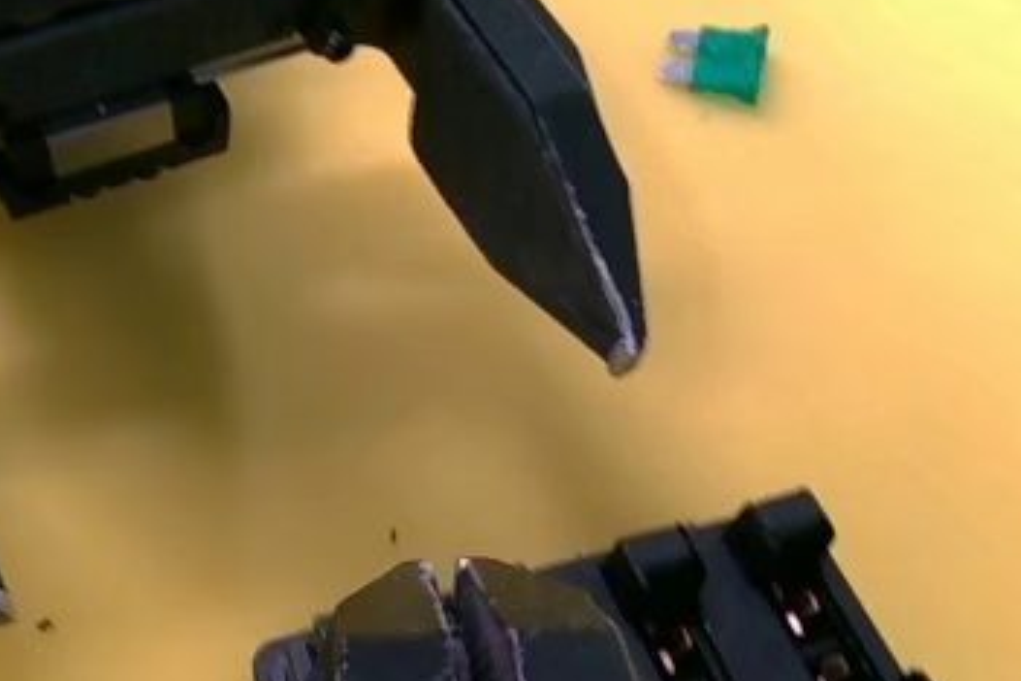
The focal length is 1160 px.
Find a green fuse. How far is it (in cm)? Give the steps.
Position in the image: (719, 59)
Opposite edges: (675, 53), (764, 66)
Span in the image = √((764 - 675)² + (66 - 53)²) = 90 px
True span ≈ 1.7 cm
Depth = focal length · true span / span in the image = 1160 · 1.7 / 90 = 21.9 cm
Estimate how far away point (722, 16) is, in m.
0.230
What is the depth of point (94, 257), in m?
0.181
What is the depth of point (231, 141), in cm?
19.7
